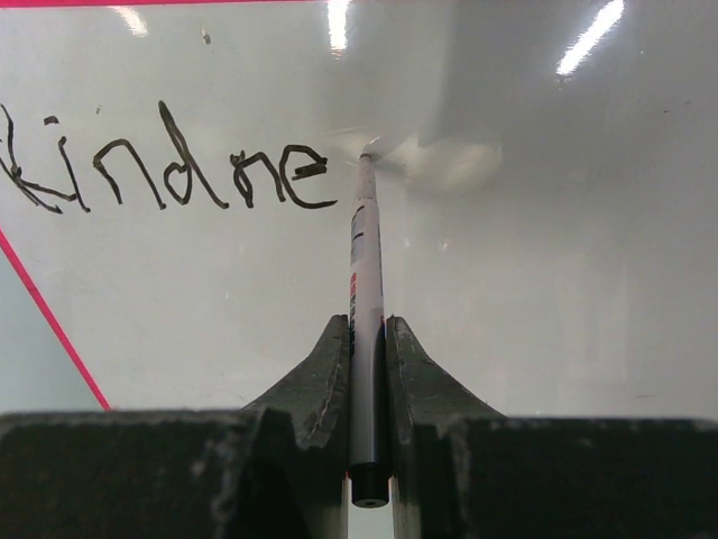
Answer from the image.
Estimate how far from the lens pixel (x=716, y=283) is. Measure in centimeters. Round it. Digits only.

20

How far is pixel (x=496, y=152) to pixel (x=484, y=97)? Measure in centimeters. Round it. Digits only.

2

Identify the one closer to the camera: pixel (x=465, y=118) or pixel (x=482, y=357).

pixel (x=465, y=118)

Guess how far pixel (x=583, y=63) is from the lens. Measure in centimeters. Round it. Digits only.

16

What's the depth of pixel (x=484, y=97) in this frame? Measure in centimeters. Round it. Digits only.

17

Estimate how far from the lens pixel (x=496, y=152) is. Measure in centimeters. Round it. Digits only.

18

